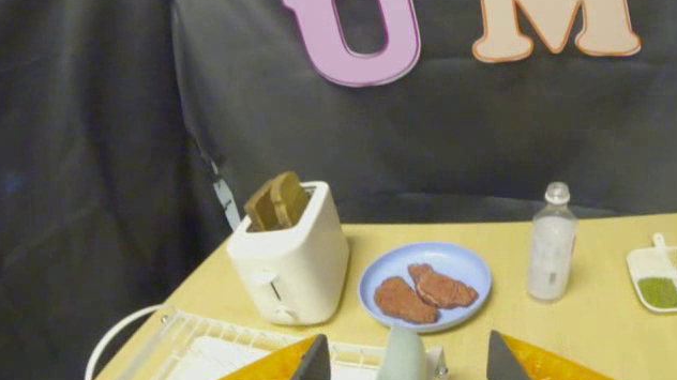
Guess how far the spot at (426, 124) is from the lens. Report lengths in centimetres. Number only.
74.1
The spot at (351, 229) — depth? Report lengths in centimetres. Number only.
76.0
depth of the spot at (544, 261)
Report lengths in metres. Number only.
0.389
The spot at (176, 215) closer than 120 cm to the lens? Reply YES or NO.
YES
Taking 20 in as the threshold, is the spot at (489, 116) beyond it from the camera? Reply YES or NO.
YES
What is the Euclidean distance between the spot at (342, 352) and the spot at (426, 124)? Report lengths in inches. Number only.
21.9
